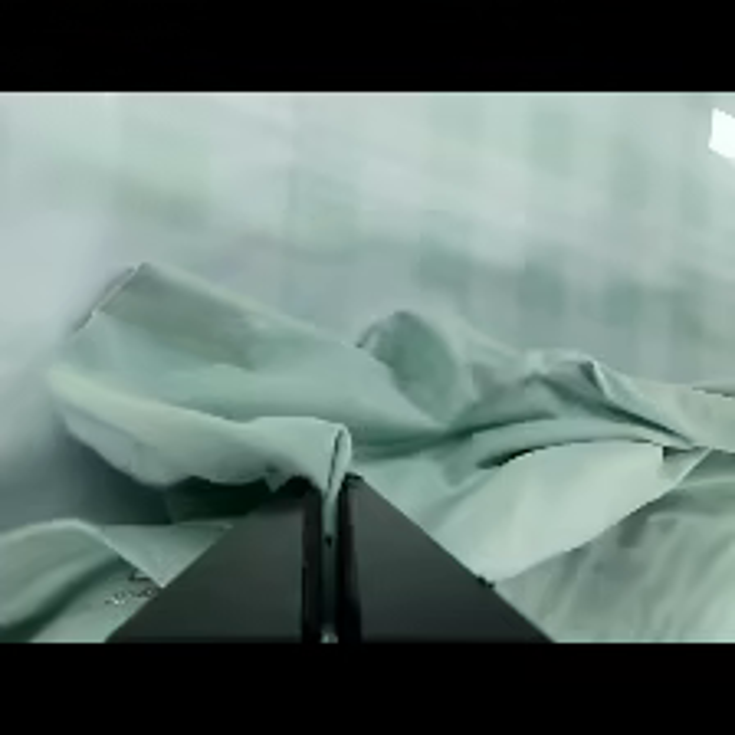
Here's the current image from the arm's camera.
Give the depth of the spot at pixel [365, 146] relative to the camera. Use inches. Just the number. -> 15.1
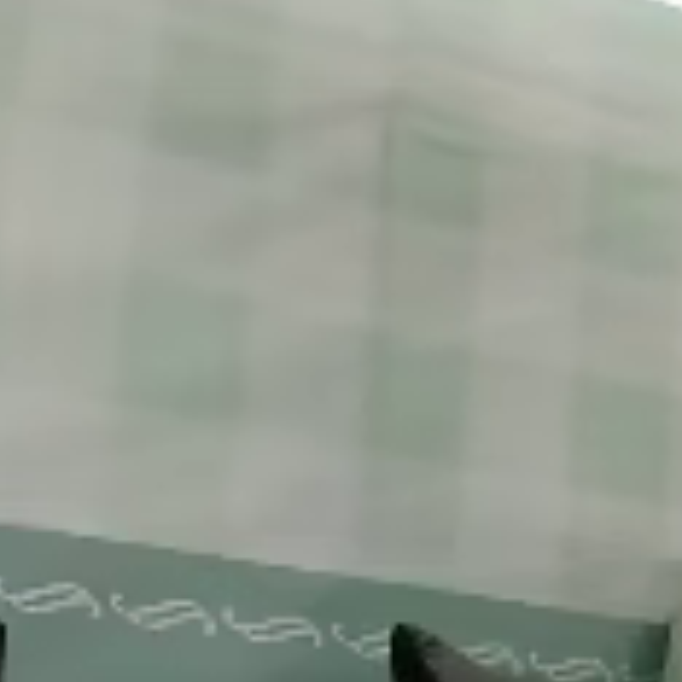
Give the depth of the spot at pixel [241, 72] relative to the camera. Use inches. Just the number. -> 17.5
